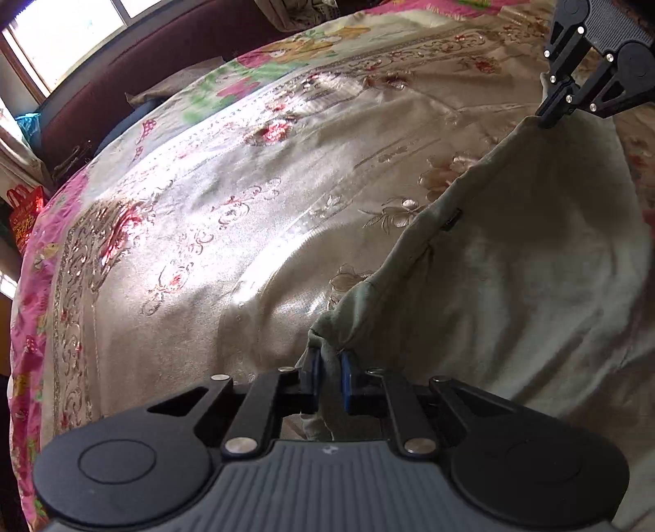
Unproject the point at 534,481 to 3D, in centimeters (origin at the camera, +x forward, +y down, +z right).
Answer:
(4.2, 4.0, 4.2)

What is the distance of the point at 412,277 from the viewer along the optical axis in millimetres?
197

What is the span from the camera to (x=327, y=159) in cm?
32.3

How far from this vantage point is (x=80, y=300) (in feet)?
1.085

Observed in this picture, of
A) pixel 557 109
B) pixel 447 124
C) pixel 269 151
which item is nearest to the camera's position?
pixel 557 109

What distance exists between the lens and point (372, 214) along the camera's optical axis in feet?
0.868

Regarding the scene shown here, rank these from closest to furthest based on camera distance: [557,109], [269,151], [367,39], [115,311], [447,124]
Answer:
[557,109] < [115,311] < [447,124] < [269,151] < [367,39]

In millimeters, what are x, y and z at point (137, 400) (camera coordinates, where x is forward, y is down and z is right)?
(215, 101, -170)

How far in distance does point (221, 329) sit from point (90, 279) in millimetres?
283

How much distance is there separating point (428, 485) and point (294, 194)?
29.3 cm

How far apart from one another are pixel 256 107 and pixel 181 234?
0.966 feet

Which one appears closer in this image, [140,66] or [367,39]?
[367,39]

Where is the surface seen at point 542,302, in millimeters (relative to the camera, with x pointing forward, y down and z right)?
(179, 12, 150)

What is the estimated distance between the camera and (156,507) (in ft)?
0.124

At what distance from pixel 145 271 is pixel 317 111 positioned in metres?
0.315

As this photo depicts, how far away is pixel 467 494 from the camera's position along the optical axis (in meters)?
0.043

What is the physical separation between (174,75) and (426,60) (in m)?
1.424

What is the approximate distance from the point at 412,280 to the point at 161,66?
72.09 inches

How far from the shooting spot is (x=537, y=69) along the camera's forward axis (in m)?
0.357

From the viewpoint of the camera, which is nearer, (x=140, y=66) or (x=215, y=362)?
(x=215, y=362)

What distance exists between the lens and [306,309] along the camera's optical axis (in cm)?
22.2

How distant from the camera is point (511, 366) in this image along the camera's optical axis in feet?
0.544

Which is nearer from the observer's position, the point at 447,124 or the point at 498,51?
the point at 447,124
